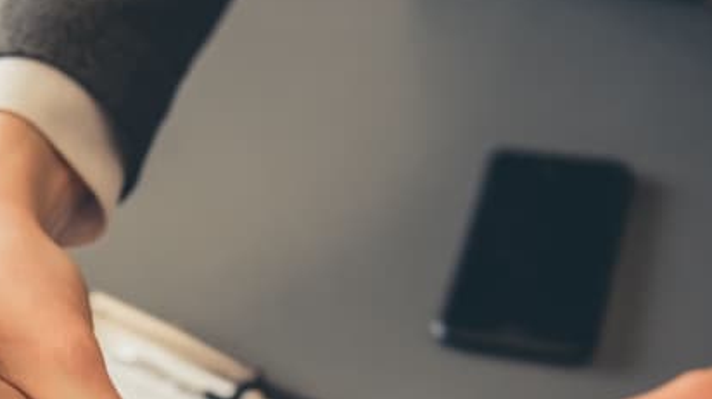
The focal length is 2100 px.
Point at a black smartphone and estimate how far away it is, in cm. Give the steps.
Position in the image: (538, 258)
Edges: (493, 353), (583, 158)
Size in pixels = √((583 - 493)² + (353 - 158)²) = 215 px
Real size ≈ 10.3 cm
Distance = focal length · real size / size in pixels = 2100 · 10.3 / 215 = 100.6 cm
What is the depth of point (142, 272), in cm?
104.3
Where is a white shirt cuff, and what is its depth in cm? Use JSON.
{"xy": [56, 126], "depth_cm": 95.8}
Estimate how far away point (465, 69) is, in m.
1.15
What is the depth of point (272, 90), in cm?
115.6
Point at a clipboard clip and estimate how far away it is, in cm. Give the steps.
Position in the image: (173, 354)
Edges: (92, 311), (249, 392)
Size in pixels = √((249 - 92)² + (392 - 311)²) = 177 px
Real size ≈ 8.2 cm
Distance = focal length · real size / size in pixels = 2100 · 8.2 / 177 = 97.3 cm
